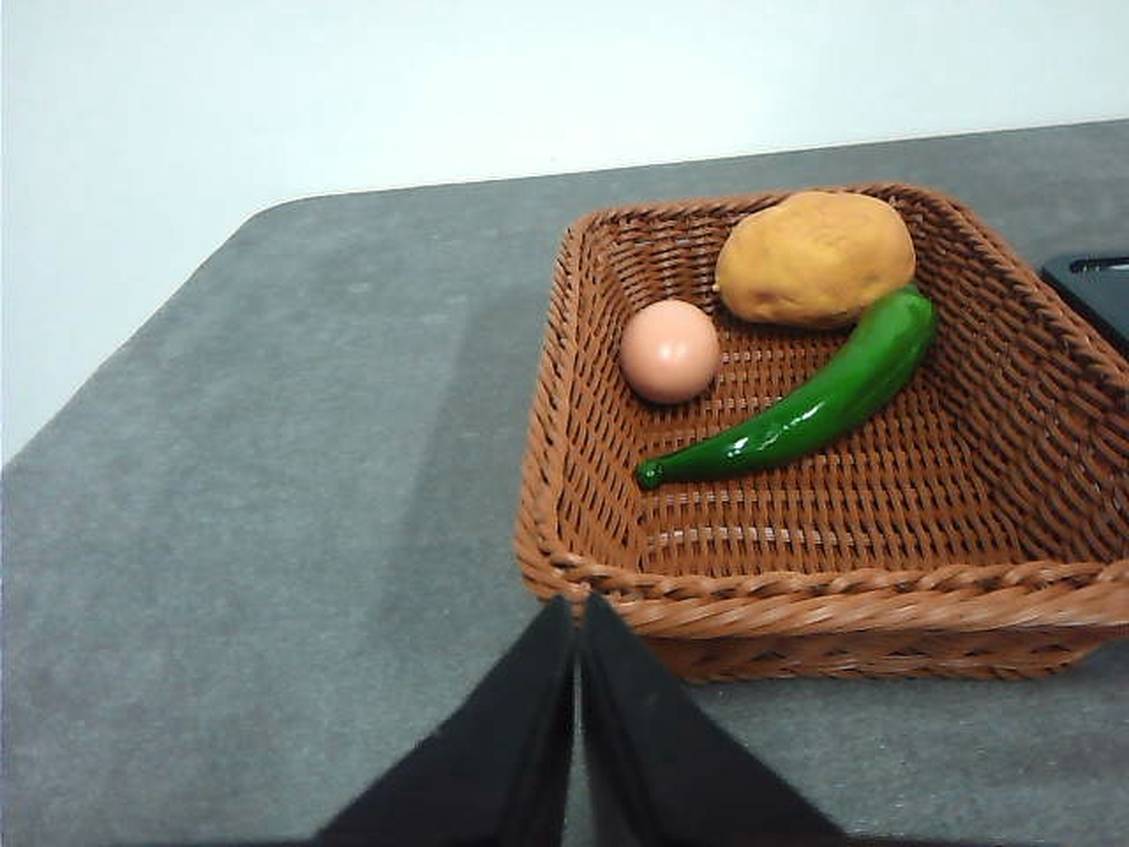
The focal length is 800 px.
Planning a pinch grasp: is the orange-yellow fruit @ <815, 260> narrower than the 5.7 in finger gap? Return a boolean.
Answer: True
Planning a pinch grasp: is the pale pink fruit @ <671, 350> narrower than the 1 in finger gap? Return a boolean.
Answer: False
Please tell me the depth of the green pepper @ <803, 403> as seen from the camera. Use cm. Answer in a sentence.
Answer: The range from the camera to the green pepper @ <803, 403> is 31.2 cm.
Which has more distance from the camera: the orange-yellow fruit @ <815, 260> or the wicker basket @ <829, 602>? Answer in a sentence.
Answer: Comparing the orange-yellow fruit @ <815, 260> and the wicker basket @ <829, 602>, the more distant object is the orange-yellow fruit.
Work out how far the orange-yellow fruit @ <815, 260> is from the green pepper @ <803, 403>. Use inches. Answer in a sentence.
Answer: The direct distance between the orange-yellow fruit @ <815, 260> and the green pepper @ <803, 403> works out to 3.4 in.
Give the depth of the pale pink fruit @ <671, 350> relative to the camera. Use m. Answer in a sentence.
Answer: From the viewpoint of this photo, the pale pink fruit @ <671, 350> is 0.337 m away.
